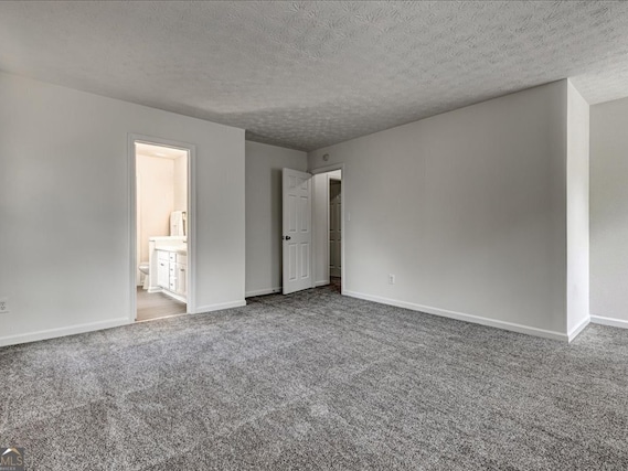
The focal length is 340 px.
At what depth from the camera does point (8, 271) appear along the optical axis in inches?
118

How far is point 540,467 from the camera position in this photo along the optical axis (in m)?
1.53

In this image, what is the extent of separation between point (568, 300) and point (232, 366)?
316 centimetres

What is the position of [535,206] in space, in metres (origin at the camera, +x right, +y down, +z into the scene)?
(2.21, -0.29, 3.40)

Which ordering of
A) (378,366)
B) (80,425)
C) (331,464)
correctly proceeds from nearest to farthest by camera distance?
(331,464) → (80,425) → (378,366)

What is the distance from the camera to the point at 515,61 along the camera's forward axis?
9.28 feet

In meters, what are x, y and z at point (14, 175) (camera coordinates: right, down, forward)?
(-2.74, -0.55, 3.01)

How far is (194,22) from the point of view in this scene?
223 centimetres

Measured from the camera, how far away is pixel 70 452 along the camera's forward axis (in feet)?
5.15

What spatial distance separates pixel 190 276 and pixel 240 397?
238cm

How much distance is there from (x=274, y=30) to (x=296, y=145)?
10.7ft

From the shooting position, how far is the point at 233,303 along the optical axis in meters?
4.55

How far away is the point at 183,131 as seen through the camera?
4083mm

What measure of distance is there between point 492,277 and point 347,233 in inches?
88.2

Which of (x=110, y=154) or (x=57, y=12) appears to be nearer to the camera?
(x=57, y=12)

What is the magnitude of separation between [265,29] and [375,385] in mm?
2571

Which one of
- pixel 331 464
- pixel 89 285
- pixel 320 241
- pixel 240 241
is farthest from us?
pixel 320 241

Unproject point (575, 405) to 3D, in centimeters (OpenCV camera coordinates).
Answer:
(159, 103, 207)

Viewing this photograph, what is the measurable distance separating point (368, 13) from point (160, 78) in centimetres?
198

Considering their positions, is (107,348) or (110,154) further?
(110,154)

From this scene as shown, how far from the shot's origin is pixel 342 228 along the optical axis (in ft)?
17.8

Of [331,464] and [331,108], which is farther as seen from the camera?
[331,108]

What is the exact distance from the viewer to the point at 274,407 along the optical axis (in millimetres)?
1999
